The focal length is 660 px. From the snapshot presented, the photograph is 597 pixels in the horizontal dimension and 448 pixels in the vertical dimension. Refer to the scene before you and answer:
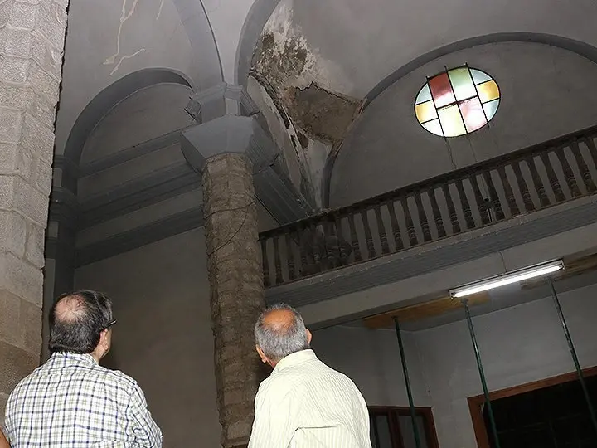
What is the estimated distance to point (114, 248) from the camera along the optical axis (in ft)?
35.4

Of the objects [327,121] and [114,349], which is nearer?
[114,349]

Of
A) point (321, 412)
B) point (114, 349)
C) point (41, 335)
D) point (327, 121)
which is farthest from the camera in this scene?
point (327, 121)

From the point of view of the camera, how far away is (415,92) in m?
13.1

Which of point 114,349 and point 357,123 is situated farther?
point 357,123

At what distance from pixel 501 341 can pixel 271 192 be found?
458 centimetres

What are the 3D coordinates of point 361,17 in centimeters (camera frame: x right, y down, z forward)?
(112, -370, 1188)

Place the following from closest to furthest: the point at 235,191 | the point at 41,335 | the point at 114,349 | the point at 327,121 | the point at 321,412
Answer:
1. the point at 321,412
2. the point at 41,335
3. the point at 235,191
4. the point at 114,349
5. the point at 327,121

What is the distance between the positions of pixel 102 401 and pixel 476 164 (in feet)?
25.6

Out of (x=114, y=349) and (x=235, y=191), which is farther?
(x=114, y=349)

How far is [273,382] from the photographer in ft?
8.00

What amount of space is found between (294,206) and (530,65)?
5.16 metres

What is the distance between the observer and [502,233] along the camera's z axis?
8.40 metres

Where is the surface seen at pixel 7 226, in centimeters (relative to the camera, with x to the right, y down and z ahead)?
(-162, 2, 358)

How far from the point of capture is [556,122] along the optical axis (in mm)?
11823

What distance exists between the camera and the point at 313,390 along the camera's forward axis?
2412mm

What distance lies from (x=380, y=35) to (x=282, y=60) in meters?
2.05

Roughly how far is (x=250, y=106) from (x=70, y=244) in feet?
13.2

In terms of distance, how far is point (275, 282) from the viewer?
9.63 metres

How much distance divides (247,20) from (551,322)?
6823 mm

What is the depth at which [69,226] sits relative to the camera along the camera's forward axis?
10.9 metres

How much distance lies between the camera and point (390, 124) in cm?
1311

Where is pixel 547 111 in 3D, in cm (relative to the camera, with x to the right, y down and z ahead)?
(444, -201, 1198)
